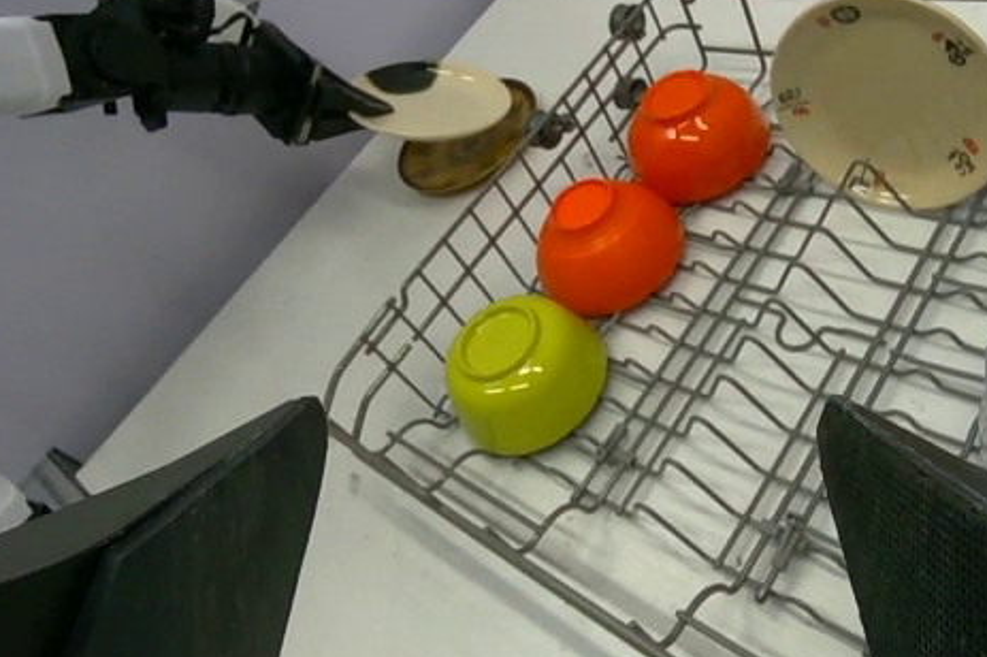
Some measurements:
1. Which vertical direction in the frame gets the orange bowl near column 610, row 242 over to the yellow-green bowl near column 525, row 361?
Down
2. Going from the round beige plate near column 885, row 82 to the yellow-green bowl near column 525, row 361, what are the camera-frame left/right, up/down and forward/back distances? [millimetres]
Left 220mm, down 171mm, forward 17mm
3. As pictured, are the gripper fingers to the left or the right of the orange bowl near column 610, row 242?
Left
